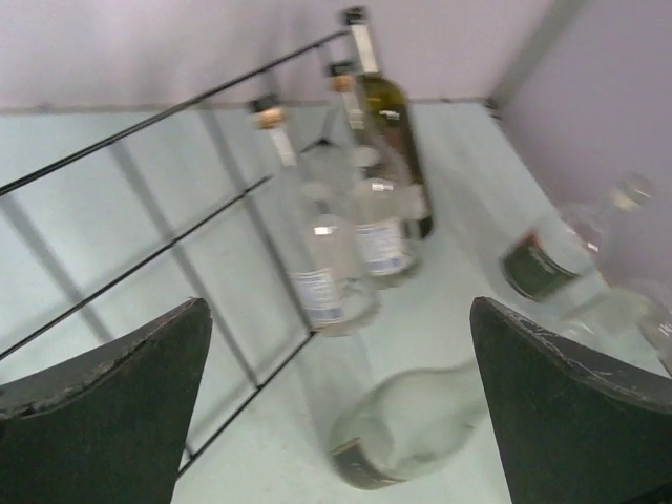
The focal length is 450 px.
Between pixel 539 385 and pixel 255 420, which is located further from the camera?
pixel 255 420

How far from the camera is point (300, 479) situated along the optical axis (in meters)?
0.445

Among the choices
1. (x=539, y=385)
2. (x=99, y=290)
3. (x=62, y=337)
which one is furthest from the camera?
(x=99, y=290)

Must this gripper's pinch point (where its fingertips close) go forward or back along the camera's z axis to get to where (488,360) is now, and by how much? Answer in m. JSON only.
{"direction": "back", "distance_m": 0.020}

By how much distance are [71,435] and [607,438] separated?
0.087m

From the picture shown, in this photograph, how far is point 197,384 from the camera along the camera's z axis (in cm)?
13.7

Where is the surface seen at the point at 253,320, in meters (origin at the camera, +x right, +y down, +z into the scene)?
(-0.094, 0.079, 0.519)

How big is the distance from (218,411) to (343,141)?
30.7 centimetres

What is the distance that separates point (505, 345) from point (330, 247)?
33.9cm

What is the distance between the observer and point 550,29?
815mm

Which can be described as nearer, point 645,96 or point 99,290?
point 99,290

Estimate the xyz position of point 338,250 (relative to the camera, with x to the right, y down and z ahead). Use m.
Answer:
(0.003, -0.002, 0.455)

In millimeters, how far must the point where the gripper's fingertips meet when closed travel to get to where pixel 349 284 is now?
313

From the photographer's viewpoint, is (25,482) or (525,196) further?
(525,196)

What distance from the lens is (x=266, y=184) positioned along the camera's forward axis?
631mm

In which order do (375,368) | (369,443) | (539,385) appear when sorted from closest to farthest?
(539,385)
(369,443)
(375,368)

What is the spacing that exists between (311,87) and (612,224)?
1.622 feet

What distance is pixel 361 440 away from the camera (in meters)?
0.374

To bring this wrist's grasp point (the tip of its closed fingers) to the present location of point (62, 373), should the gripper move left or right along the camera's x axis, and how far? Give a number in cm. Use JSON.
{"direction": "left", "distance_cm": 5.3}

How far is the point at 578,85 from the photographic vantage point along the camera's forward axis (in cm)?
80.2

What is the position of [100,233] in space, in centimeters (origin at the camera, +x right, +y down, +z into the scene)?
(-27.1, -2.1, 52.2)

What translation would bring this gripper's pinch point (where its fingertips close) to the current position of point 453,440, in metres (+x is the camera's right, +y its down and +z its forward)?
(0.088, 0.124, 0.188)

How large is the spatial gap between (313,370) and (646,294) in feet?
1.284

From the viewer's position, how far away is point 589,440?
0.076m

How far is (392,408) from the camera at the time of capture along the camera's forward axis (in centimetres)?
34.3

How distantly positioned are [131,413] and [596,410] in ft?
0.292

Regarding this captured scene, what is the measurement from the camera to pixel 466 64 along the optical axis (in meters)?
0.845
